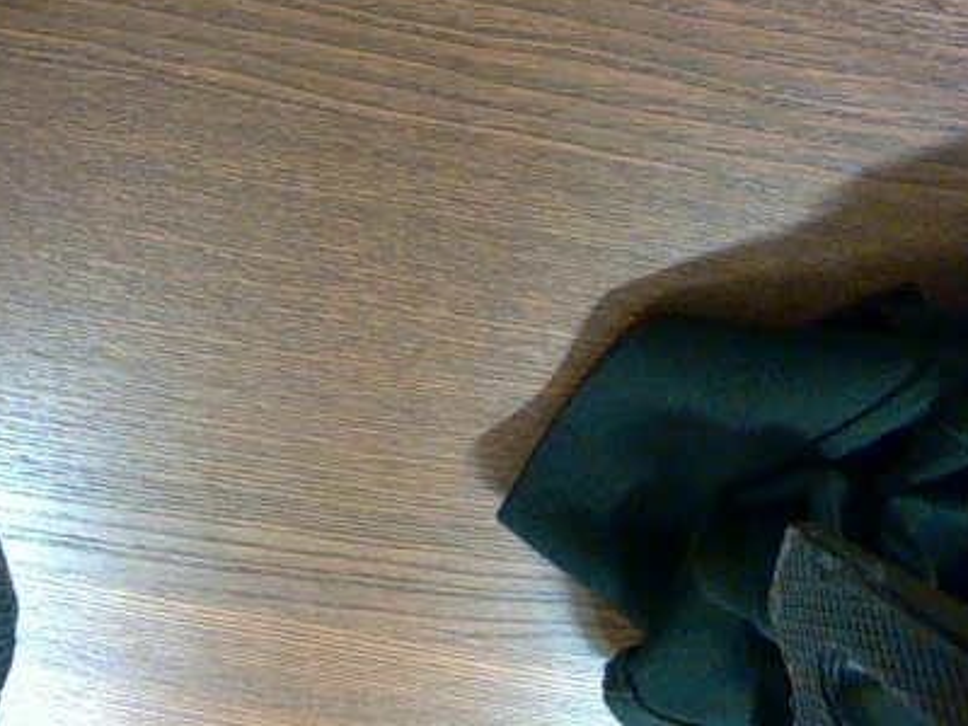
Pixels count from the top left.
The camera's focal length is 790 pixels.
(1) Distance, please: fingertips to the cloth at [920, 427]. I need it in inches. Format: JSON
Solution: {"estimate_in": 6.3}
